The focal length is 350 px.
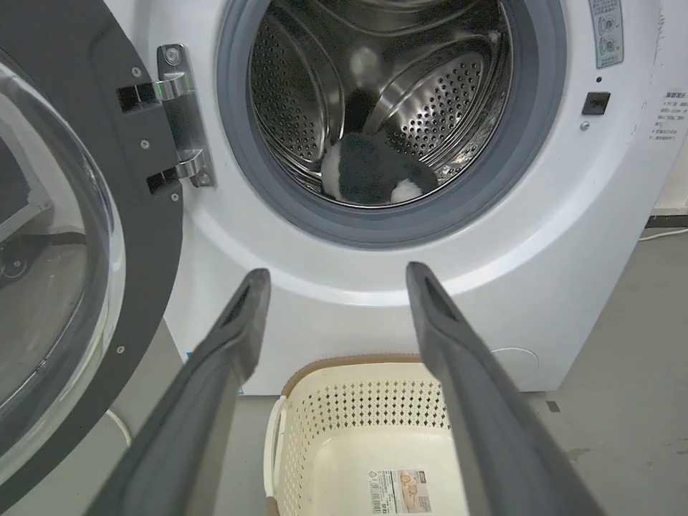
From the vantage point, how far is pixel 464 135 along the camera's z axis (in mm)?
464

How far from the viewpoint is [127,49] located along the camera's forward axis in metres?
0.303

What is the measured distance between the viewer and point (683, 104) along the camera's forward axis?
1.189 ft

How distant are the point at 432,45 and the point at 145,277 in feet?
1.374

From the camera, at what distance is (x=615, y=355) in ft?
2.304

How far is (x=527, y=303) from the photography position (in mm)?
503

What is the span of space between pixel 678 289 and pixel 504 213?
29.01 inches

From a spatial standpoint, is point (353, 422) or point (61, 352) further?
point (353, 422)

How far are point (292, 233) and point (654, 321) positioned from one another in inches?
32.90

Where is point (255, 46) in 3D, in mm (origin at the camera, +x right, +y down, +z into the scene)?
(-91, -217, 361)

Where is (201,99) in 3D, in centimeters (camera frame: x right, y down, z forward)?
(-15.6, -17.3, 38.2)

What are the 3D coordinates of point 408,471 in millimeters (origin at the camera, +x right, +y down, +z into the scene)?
(99, 328, 521)

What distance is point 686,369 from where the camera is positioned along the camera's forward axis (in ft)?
2.206

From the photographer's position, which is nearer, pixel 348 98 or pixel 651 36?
pixel 651 36

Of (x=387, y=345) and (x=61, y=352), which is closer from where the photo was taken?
(x=61, y=352)

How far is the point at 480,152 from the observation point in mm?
461

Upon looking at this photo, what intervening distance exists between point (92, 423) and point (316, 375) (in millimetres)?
281

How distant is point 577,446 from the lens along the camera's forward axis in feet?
1.854

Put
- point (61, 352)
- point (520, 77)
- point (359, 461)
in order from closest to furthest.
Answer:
1. point (61, 352)
2. point (520, 77)
3. point (359, 461)

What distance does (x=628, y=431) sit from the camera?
1.911ft

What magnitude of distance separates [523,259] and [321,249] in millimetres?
268

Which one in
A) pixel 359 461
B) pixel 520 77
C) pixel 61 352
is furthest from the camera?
pixel 359 461

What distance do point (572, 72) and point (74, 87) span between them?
1.529 ft
